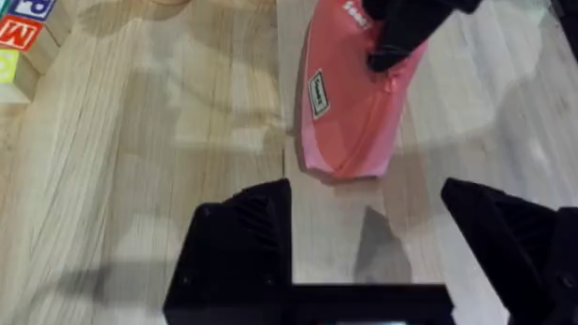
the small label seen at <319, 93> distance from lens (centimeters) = 27.8
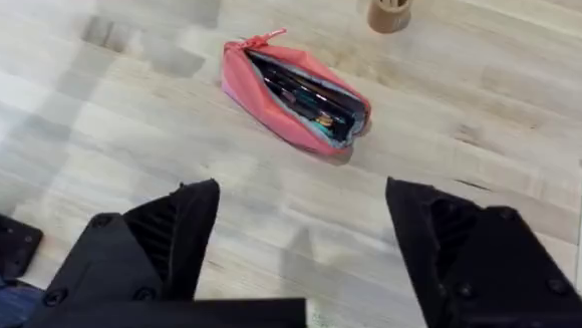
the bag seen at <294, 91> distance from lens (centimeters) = 51.8
